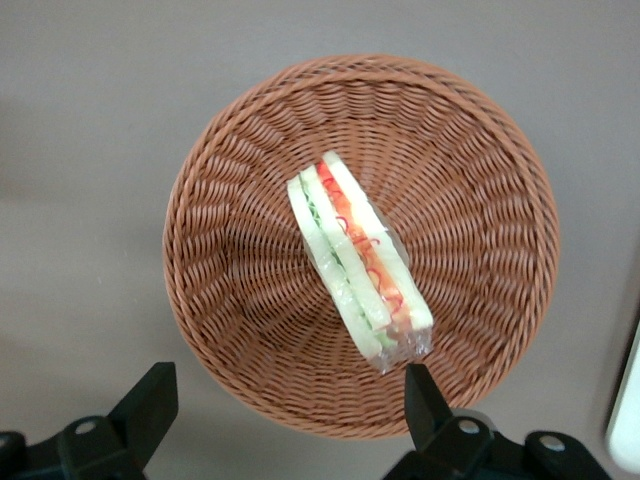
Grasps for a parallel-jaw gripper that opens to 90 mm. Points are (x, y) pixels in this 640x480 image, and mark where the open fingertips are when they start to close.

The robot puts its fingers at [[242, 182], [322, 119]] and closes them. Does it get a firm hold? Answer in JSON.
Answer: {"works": false, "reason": "misses"}

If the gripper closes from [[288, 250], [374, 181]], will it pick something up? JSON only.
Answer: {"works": true}

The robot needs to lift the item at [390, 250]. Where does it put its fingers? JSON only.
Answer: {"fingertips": [[321, 327], [435, 250]]}

